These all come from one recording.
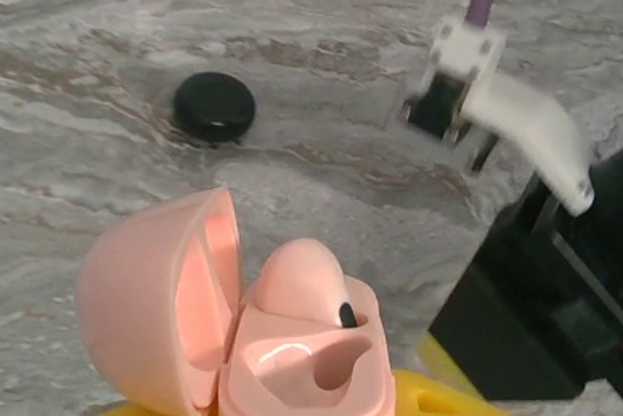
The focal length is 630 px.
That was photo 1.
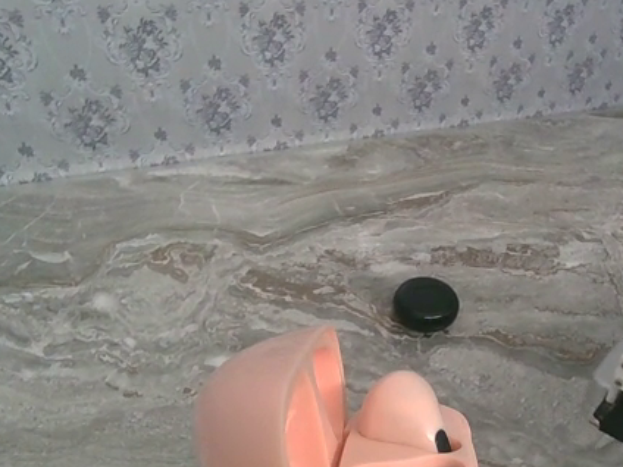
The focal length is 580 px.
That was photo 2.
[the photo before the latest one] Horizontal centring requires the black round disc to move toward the right.
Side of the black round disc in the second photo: right.
